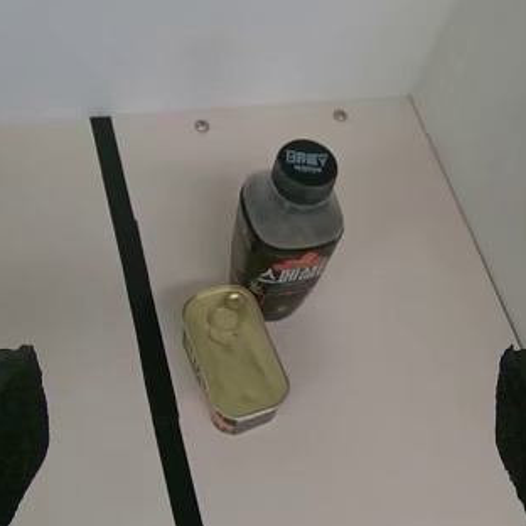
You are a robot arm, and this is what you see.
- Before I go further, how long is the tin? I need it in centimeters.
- 10.7 centimetres
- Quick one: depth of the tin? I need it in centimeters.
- 47.5 centimetres
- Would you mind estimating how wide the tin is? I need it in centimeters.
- 5.9 centimetres
